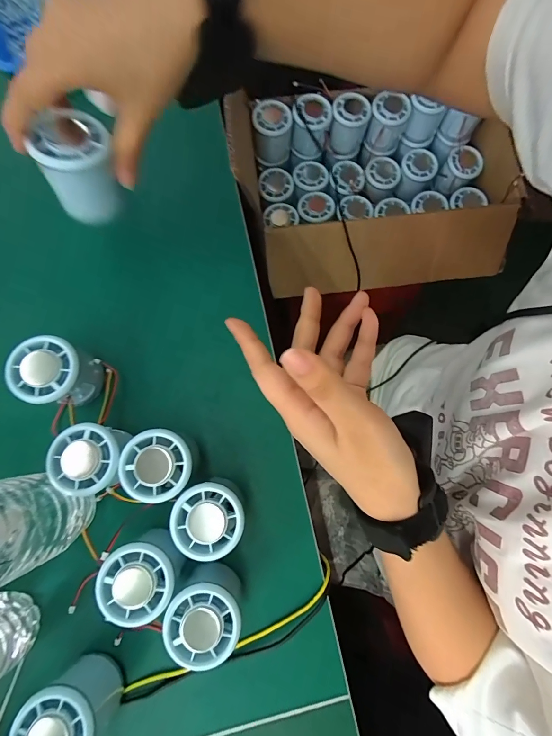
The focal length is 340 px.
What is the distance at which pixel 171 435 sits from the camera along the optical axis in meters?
0.28

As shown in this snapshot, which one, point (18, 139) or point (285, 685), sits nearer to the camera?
point (18, 139)

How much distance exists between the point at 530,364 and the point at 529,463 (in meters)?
0.07

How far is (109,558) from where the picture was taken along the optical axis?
26.0 cm

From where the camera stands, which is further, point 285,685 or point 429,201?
point 429,201

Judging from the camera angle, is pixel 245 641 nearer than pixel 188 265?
Yes

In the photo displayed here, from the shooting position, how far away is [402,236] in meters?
0.50

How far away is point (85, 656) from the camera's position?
0.939 ft

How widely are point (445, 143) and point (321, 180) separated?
21.9cm

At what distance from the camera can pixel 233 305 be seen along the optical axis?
1.473ft

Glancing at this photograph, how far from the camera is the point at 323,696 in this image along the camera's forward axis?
29.8cm

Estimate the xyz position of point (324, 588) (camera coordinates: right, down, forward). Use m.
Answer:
(0.045, 0.203, 0.313)

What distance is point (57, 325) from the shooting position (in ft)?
1.29

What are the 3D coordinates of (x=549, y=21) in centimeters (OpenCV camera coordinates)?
(14.7, -18.6, 18.3)

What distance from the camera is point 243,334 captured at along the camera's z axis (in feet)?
0.73

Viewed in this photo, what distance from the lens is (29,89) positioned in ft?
0.70

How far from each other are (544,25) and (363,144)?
1.356ft

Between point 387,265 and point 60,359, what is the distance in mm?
456

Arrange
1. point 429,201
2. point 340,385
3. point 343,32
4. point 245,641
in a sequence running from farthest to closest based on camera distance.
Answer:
1. point 429,201
2. point 245,641
3. point 343,32
4. point 340,385

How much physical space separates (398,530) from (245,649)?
209 millimetres

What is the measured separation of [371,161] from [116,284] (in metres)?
0.45

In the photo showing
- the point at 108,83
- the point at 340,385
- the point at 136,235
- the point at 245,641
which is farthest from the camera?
the point at 136,235

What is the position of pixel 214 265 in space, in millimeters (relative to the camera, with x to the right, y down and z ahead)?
(-80, -132, 443)
